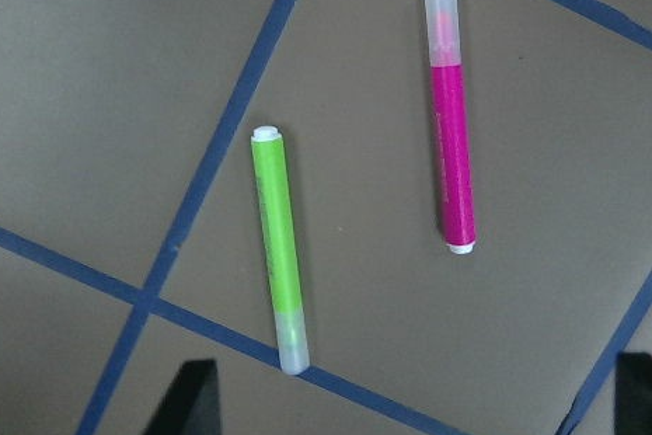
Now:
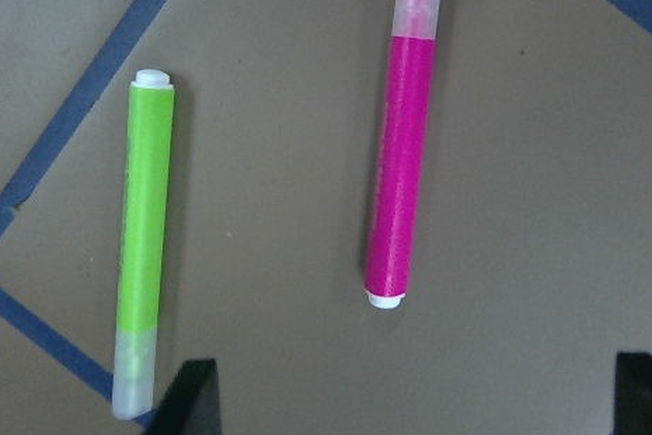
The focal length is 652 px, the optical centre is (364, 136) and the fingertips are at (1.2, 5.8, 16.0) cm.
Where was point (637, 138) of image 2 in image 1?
[609, 98]
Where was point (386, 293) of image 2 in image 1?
[464, 242]
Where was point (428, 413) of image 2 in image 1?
[505, 319]
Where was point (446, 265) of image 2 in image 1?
[498, 214]
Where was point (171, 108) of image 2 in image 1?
[283, 151]
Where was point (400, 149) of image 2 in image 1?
[453, 142]
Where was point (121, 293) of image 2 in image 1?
[273, 288]
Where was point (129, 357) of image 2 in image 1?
[289, 330]
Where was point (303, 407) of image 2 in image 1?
[416, 336]
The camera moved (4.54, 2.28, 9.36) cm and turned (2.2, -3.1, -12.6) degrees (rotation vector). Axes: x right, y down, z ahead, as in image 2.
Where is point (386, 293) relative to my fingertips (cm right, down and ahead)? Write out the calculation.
Match in image 1: (464, 242)
Lens distortion: small
With the camera's turn undone = (464, 242) rotated by (-2.2, 3.1, 12.6) degrees = (472, 292)
Shift in x = 472 − 386 = 86 px
Pixels from centre = 472 − 364 = 108 px
Depth = (focal length × move right − pixels from centre × move ahead) ÷ shift = (652 × 4.54 − 108 × 9.36) ÷ 86 = (2960.08 − 1010.88) ÷ 86 = 1949.2 ÷ 86 = 22.7 cm
Right of the camera = (x − centre x) × depth ÷ focal length = (386 − 364) × 22.7 ÷ 652 = 0.8 cm
Down from the camera = (y − centre y) × depth ÷ focal length = (293 − 136) × 22.7 ÷ 652 = 5.5 cm
Offset = (right, down, depth) − fingertips = (0.8, 5.5, 22.7) − (1.2, 5.8, 16.0) = (-0.4, -0.3, 6.7) cm
Between the fingers? no
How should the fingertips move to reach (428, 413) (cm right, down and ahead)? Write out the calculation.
Match in image 1: (505, 319)
Lens distortion: small
With the camera's turn undone = (505, 319) rotated by (-2.2, 3.1, 12.6) degrees = (497, 380)
Shift in x = 497 − 428 = 69 px
Pixels from centre = 497 − 364 = 133 px
Depth = (focal length × move right − pixels from centre × move ahead) ÷ shift = (652 × 4.54 − 133 × 9.36) ÷ 69 = (2960.08 − 1244.88) ÷ 69 = 1715.2 ÷ 69 = 24.9 cm
Right of the camera = (x − centre x) × depth ÷ focal length = (428 − 364) × 24.9 ÷ 652 = 2.4 cm
Down from the camera = (y − centre y) × depth ÷ focal length = (413 − 136) × 24.9 ÷ 652 = 10.6 cm
Offset = (right, down, depth) − fingertips = (2.4, 10.6, 24.9) − (1.2, 5.8, 16.0) = (1.2, 4.8, 8.9) cm
Between the fingers? no
